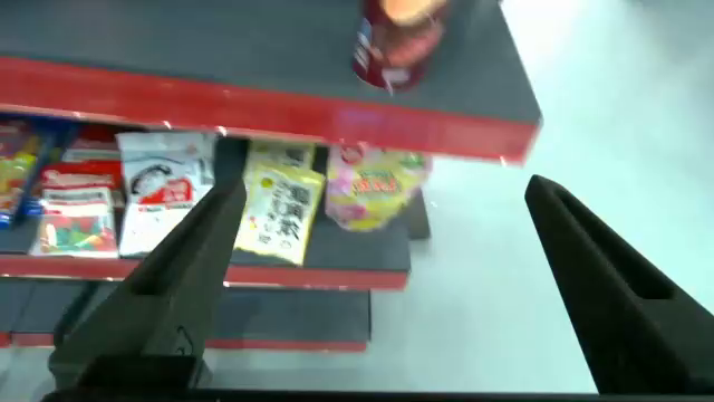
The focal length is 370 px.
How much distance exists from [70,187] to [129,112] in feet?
1.445

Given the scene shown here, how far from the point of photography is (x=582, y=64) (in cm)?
219.8

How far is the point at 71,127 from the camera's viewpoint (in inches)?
28.58

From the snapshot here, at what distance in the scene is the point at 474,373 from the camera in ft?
3.867

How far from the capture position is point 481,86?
358 mm

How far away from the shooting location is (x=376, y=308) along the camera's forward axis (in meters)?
1.220

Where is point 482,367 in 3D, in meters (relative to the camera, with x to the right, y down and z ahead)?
(0.418, 0.543, 1.194)

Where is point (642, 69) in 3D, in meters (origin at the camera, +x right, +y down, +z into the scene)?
(1.798, -0.823, 2.276)

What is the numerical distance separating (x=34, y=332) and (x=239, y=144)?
0.738 metres

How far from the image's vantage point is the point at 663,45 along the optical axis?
2.431 metres

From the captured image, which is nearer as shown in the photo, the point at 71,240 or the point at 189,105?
the point at 189,105

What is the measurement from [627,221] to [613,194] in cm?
14.5

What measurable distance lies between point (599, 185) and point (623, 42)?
121.9 cm

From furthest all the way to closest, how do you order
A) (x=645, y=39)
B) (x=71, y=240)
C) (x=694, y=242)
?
(x=645, y=39), (x=694, y=242), (x=71, y=240)

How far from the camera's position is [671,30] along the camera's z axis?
8.260ft

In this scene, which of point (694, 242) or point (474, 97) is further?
point (694, 242)

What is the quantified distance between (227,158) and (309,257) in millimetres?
277

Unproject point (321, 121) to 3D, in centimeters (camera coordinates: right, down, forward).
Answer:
(-3.0, -7.3, 33.5)

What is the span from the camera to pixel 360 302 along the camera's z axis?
3.630 ft

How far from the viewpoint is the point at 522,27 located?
2.248m

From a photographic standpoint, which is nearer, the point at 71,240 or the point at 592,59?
the point at 71,240

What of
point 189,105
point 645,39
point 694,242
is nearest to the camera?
point 189,105

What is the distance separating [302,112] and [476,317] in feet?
3.800
